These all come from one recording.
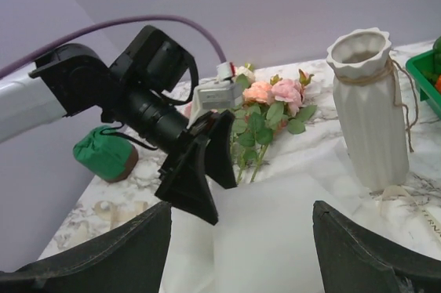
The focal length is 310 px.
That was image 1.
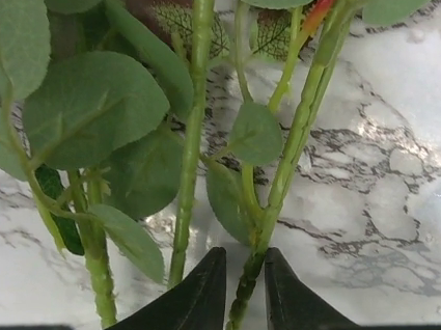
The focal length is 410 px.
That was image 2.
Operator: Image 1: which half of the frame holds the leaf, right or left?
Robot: right
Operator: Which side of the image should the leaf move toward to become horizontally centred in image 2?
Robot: right
